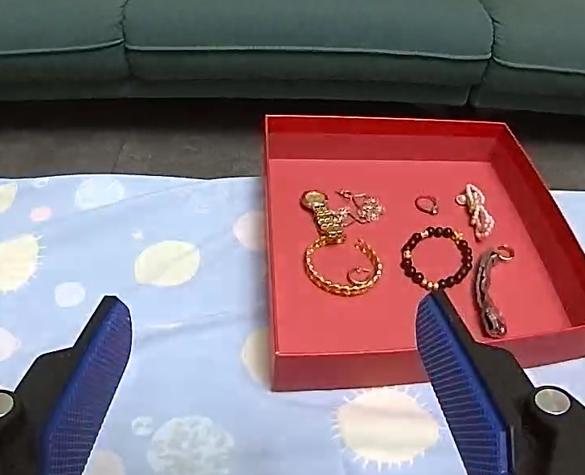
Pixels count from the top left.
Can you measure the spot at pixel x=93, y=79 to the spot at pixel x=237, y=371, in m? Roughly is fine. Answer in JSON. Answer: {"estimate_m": 0.76}
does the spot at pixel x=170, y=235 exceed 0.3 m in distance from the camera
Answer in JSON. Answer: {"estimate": true}
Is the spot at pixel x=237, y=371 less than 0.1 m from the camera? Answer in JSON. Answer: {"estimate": false}
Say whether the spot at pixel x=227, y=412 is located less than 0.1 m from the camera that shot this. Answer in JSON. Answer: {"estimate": false}
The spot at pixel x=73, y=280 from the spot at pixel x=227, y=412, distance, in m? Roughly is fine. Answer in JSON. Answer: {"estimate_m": 0.16}
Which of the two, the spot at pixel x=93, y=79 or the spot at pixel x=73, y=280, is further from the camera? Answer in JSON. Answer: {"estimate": "spot at pixel x=93, y=79"}
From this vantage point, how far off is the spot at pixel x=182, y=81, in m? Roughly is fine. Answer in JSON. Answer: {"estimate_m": 0.89}
